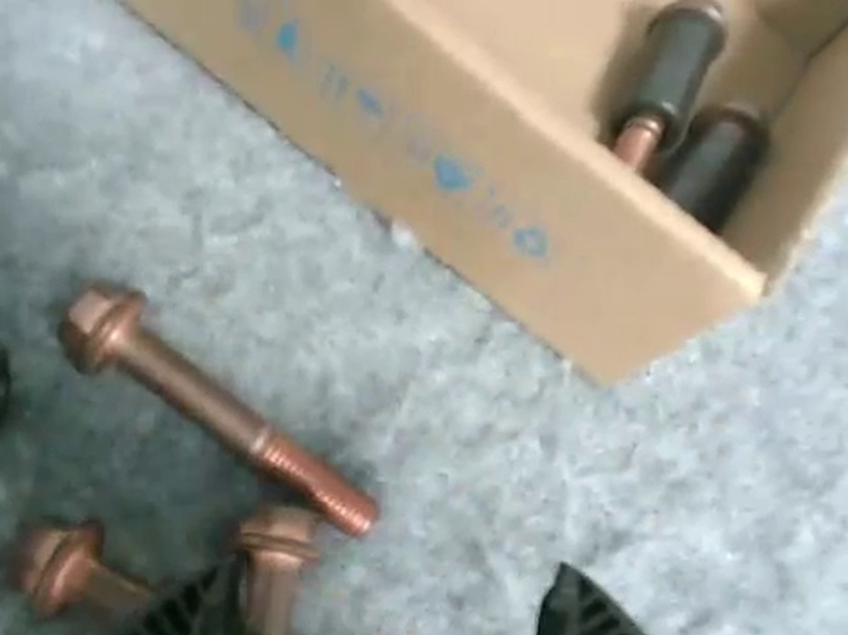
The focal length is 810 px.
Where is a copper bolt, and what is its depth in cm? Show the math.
Position in the image: (103, 333)
Endpoints: (71, 308), (330, 466)
Span in the image = √((330 - 71)² + (466 - 308)²) = 303 px
Real span ≈ 6.1 cm
Distance from the camera = focal length × real span / span in the image = 810 × 6.1 / 303 = 16.3 cm
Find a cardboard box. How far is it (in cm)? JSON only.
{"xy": [456, 112], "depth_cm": 15.9}
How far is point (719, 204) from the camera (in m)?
0.203
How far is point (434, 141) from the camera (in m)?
0.168
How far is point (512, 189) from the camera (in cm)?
16.5
